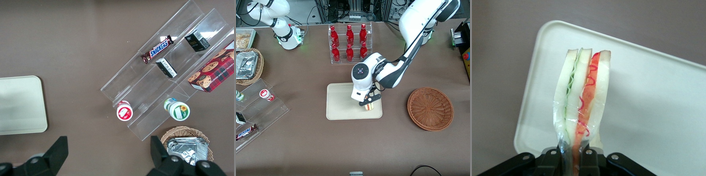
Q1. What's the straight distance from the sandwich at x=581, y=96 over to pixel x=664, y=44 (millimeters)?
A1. 192

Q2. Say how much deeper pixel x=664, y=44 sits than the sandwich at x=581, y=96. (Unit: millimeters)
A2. 122

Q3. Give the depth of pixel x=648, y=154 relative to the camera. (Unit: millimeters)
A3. 282

